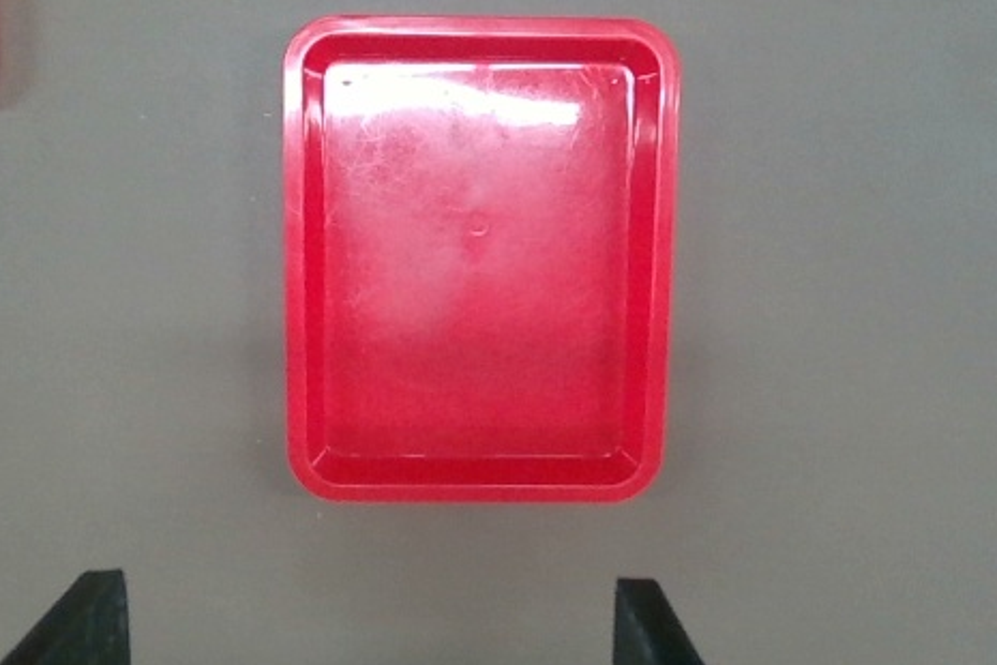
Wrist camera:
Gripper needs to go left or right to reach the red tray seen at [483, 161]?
Right.
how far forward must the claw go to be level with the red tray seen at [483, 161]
About 43.4 cm.
